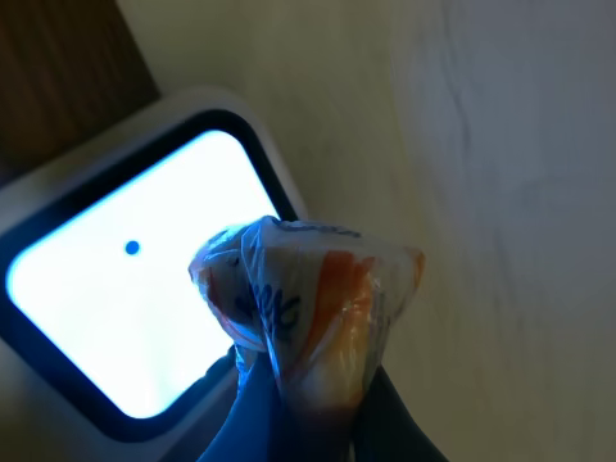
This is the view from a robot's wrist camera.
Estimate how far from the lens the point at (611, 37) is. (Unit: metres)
Approximately 0.128 metres.
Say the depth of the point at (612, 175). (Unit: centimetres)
Approximately 14.7 centimetres.
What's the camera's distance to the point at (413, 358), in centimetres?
Approximately 23.9 centimetres.
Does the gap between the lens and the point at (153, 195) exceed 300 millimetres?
No.
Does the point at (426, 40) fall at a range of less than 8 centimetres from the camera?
No.
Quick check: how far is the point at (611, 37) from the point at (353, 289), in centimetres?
Approximately 12.4 centimetres.
